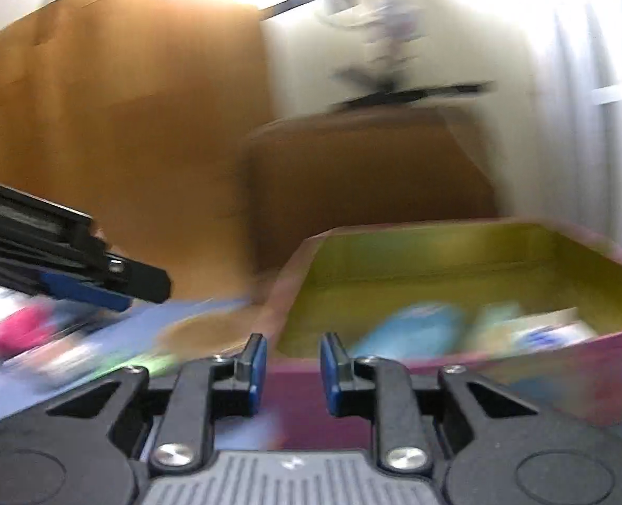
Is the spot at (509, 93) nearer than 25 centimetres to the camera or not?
Nope.
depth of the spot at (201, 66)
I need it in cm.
49.7 centimetres.
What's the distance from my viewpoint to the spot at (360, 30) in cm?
47.9 centimetres.
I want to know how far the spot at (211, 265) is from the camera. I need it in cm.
56.6 centimetres.
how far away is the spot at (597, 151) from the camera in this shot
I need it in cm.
43.1 centimetres.
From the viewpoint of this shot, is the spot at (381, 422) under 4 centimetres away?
Nope.
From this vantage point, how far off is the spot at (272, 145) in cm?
50.6 centimetres.
